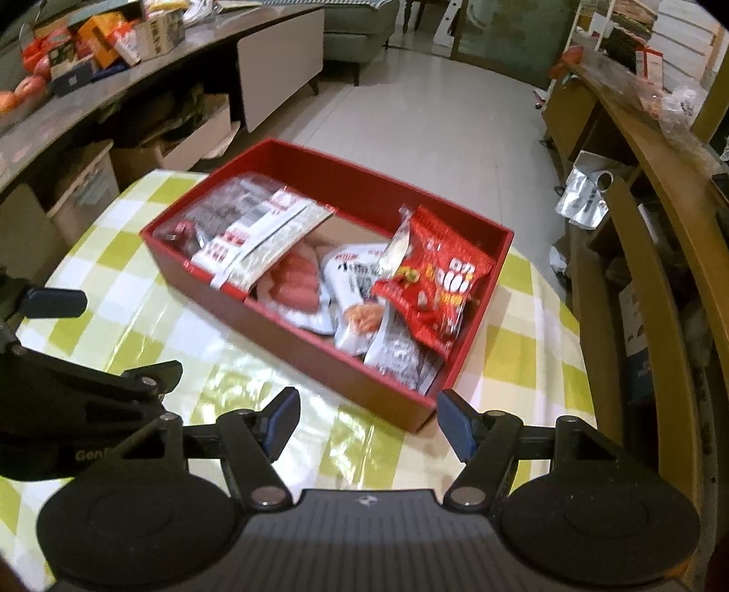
Quick one: the surface at (595,264) or the surface at (281,40), which is farther out from the camera?

the surface at (281,40)

Looking at this photo, what's the depth of the surface at (173,329) in m?

approximately 0.271 m

Find the distance between the surface at (510,56) and the camera. Give it in m.

approximately 1.569 m

